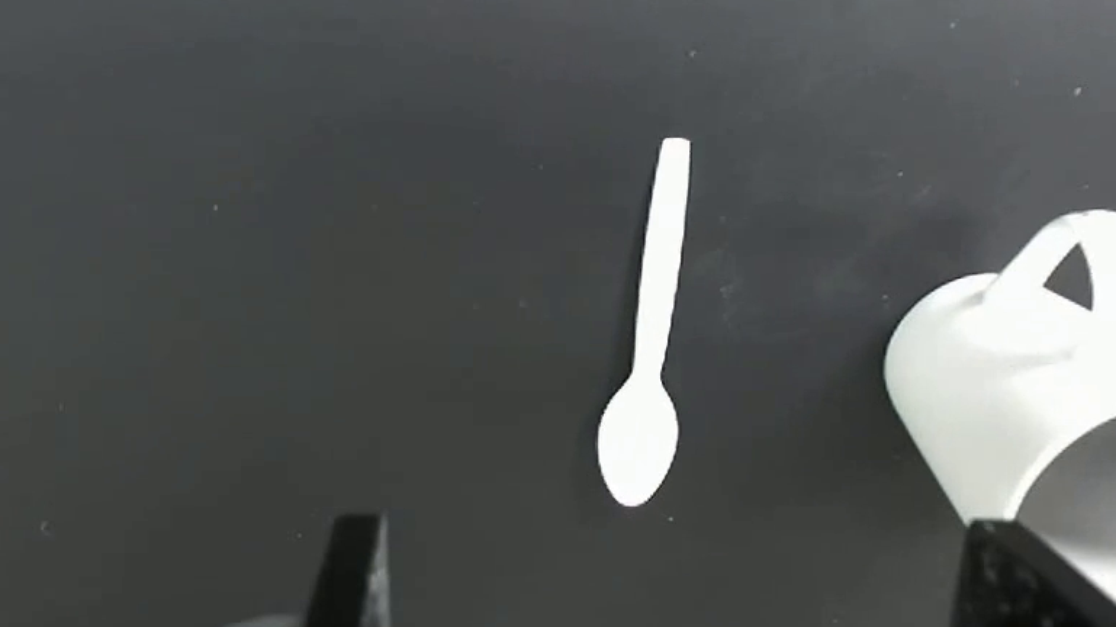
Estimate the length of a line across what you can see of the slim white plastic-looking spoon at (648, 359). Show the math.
Physical span ≈ 15.0 cm
Opposite edges: (627, 506), (680, 138)
Apparent span = √((680 - 627)² + (506 - 138)²) = 372 px
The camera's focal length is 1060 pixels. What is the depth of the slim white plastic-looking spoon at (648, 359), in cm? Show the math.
Depth = focal length × physical span / apparent span = 1060 × 15.0 / 372 = 42.7 cm
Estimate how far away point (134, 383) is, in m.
0.434
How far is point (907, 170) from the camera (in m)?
0.391
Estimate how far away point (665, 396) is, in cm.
42.9
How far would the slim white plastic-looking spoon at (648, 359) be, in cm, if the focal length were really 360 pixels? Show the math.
Depth = focal length × physical span / apparent span = 360 × 15.0 / 372 = 14.5 cm
